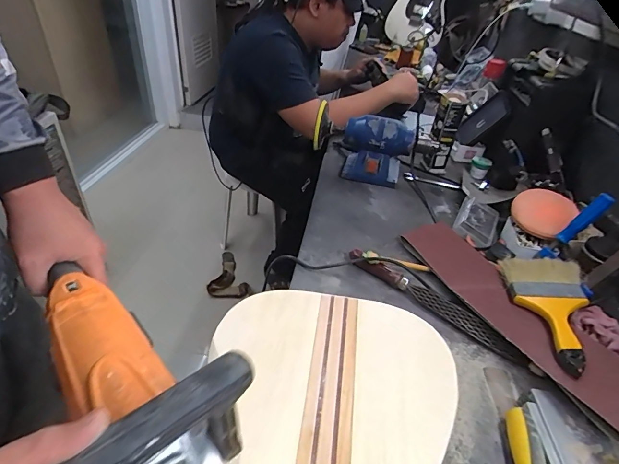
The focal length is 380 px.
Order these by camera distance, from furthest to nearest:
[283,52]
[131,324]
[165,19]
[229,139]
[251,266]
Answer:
[165,19], [251,266], [229,139], [283,52], [131,324]

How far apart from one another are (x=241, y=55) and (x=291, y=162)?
0.37 metres

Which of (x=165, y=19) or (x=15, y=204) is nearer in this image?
(x=15, y=204)

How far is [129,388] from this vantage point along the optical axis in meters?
0.31

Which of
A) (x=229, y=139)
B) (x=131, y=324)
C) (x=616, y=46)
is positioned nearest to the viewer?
(x=131, y=324)

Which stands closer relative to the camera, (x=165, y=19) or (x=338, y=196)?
(x=338, y=196)

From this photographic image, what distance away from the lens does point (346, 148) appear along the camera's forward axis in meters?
1.06

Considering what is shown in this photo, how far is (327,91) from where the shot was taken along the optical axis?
161.2 centimetres

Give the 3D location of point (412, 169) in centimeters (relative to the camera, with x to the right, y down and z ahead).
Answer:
(29.0, -17.4, 105.9)

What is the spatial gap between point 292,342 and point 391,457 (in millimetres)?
181

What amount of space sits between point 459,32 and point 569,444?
2269 millimetres

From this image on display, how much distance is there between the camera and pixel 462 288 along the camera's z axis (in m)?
0.66

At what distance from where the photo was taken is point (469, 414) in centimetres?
48.9

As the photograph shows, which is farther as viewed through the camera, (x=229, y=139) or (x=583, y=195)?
(x=229, y=139)

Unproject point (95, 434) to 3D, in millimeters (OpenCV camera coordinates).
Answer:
(-123, 117, 217)

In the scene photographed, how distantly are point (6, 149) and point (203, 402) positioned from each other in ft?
1.16

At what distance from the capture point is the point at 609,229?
2.380 feet

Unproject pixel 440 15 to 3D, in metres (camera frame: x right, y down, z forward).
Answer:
(0.727, -1.205, 2.102)

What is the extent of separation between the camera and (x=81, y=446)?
0.701 feet

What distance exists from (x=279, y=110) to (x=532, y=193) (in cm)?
74.1

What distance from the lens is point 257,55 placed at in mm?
1142

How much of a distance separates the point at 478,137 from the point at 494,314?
2.392 feet

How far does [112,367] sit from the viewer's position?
31.8cm
